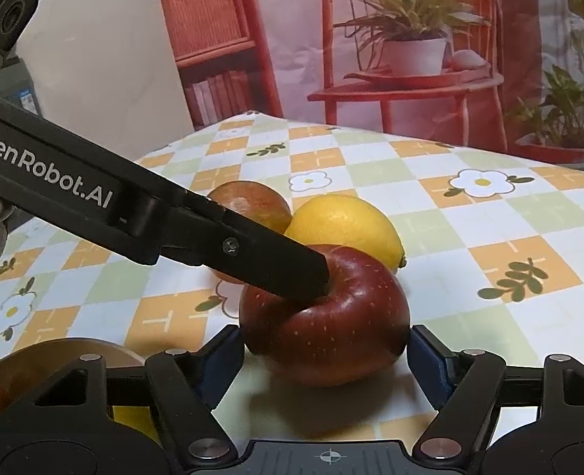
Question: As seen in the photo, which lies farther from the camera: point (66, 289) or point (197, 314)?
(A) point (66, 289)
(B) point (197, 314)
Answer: (A) point (66, 289)

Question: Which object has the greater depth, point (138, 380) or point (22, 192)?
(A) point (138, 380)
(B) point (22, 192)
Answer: (A) point (138, 380)

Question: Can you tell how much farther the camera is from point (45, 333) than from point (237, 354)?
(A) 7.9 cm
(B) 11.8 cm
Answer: (B) 11.8 cm

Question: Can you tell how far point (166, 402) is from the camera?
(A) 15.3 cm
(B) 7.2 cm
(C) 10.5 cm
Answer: (B) 7.2 cm

